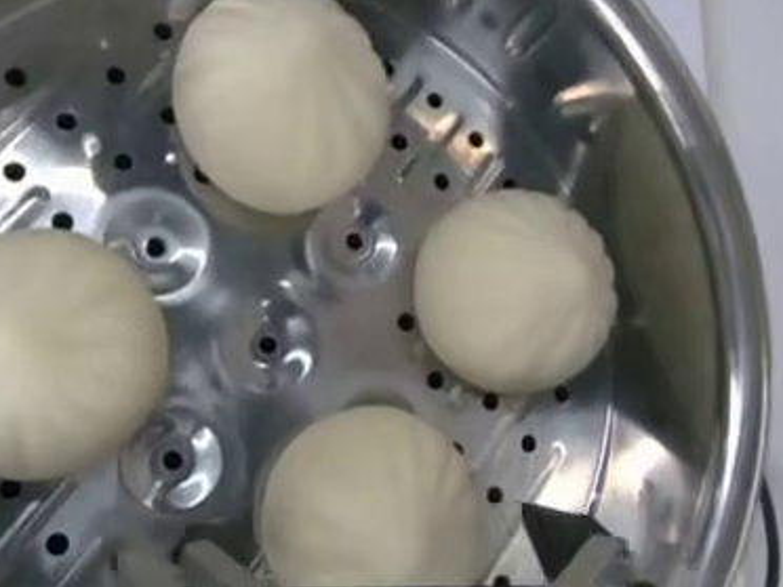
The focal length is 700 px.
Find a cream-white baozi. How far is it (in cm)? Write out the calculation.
Position in the image: (280, 99)
Opposite edges: (198, 15), (361, 177)
Size in the image = √((361 − 198)² + (177 − 15)²) = 230 px
True size ≈ 7.3 cm
Distance = focal length × true size ÷ size in the image = 700 × 7.3 ÷ 230 = 22.2 cm
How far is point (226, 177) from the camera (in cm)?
23.4
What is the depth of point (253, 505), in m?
0.239
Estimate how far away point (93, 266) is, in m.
0.199
